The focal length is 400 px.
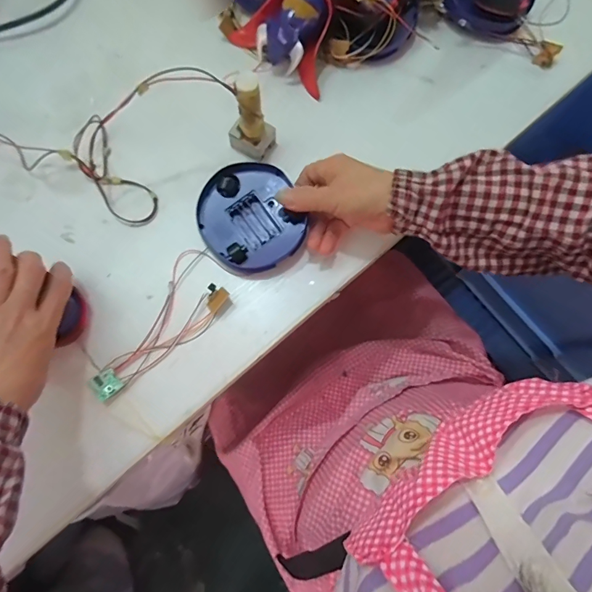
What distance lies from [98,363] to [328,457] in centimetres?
26.7

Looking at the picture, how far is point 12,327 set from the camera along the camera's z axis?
0.30 metres

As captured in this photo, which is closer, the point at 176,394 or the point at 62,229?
the point at 176,394

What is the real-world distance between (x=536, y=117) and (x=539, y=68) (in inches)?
2.25

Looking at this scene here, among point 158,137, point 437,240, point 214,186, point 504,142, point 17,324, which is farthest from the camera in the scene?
point 504,142

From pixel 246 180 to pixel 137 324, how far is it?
182mm

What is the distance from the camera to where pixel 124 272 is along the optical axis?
0.41m

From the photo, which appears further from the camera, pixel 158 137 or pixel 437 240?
pixel 158 137

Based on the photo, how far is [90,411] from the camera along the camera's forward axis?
370 mm

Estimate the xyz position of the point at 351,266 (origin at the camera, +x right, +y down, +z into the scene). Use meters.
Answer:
(0.059, -0.031, 0.420)

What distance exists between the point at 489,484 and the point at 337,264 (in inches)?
9.45

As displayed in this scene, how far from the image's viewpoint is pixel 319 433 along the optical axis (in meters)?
0.52

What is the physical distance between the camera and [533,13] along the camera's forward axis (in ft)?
1.67

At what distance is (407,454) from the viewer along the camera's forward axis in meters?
0.36

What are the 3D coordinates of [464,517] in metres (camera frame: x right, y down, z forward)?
(0.100, 0.131, 0.237)

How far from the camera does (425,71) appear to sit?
0.48 meters

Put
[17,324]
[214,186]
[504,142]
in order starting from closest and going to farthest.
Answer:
1. [17,324]
2. [214,186]
3. [504,142]

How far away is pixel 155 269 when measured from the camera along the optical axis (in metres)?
0.41

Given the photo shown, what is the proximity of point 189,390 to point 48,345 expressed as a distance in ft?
0.41

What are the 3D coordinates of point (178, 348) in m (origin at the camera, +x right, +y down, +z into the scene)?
(-0.115, 0.051, 0.393)

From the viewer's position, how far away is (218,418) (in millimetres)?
573

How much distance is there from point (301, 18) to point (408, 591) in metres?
0.50

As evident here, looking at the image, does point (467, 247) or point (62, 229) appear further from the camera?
point (62, 229)
